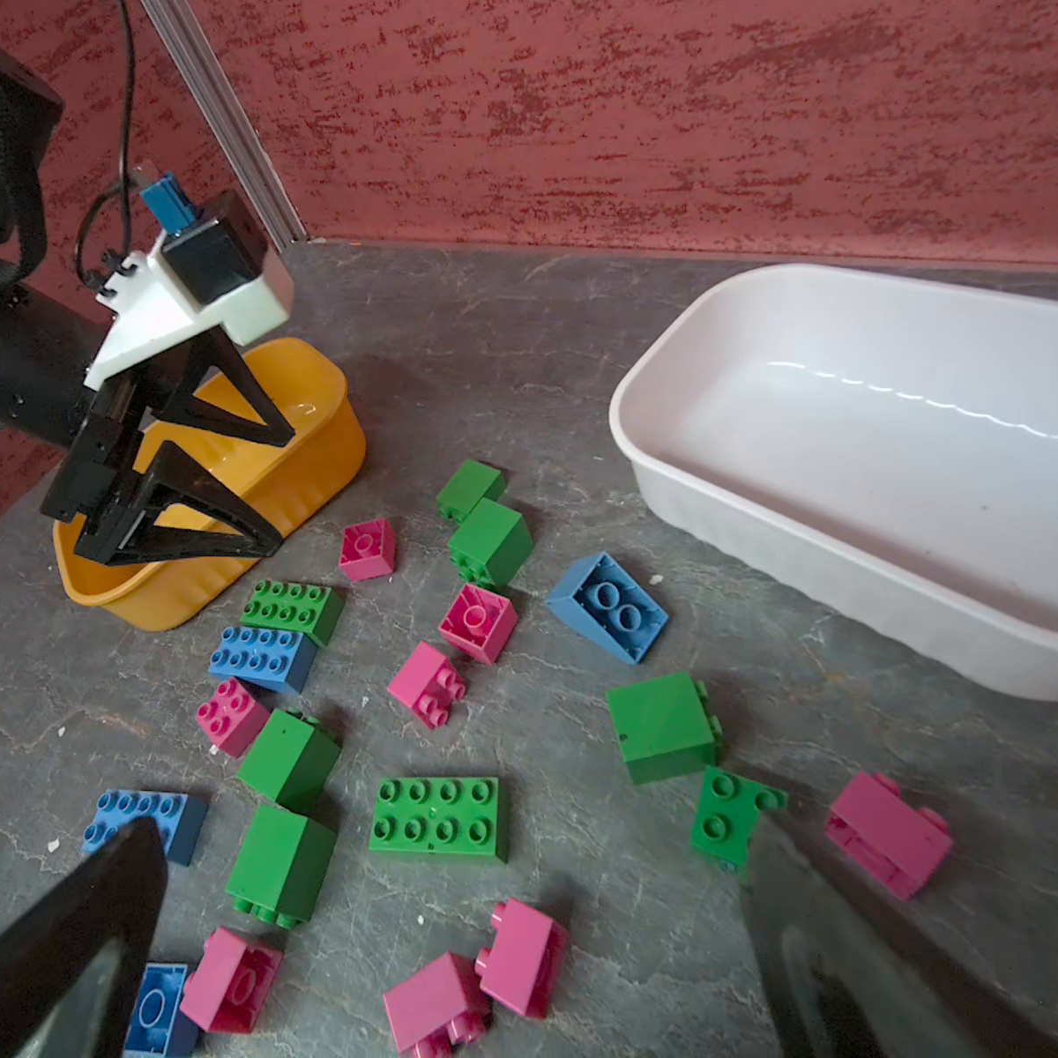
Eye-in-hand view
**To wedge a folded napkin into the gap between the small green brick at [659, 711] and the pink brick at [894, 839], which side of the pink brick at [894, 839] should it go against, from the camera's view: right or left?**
left

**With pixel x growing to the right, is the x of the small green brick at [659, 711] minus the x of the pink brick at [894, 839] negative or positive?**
negative

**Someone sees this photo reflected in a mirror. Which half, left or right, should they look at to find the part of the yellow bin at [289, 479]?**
right

